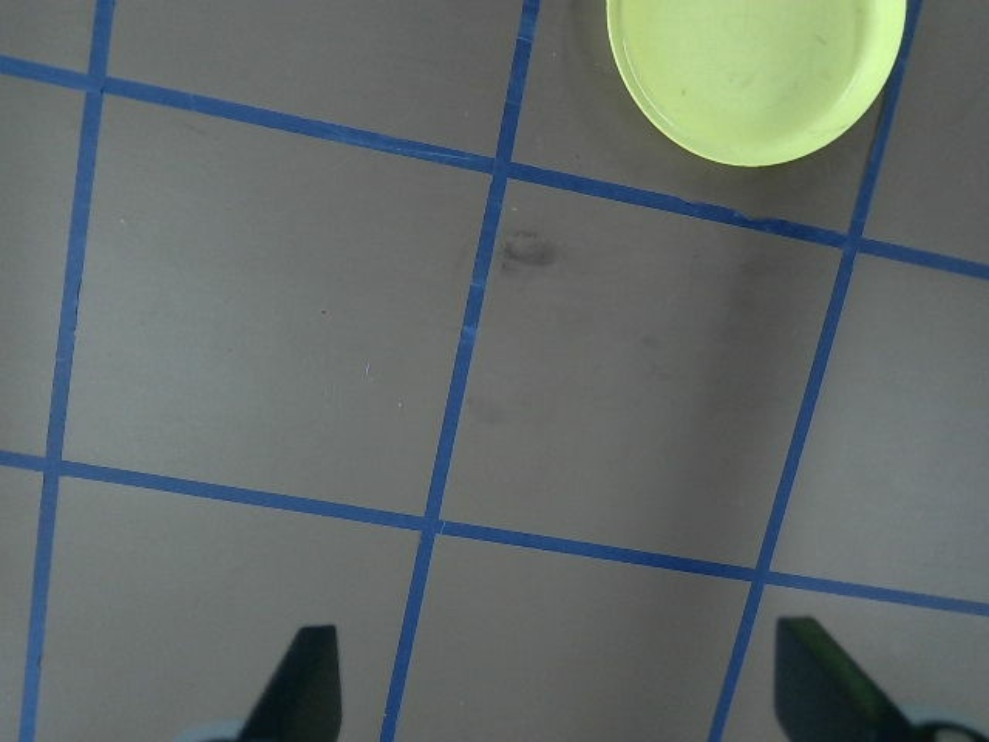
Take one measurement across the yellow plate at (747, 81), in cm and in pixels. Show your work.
Physical size ~ 16.2 cm
Edge pixels: (625, 82), (884, 82)
Size in pixels = 884 - 625 = 259 px
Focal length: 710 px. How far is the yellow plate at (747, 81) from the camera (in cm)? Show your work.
Depth = focal length * physical size / size in pixels = 710 * 16.2 / 259 = 44.4 cm
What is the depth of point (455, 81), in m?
0.433
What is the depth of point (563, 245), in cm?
45.6
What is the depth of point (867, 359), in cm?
48.7
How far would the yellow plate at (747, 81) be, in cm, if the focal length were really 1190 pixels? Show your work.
Depth = focal length * physical size / size in pixels = 1190 * 16.2 / 259 = 74.4 cm
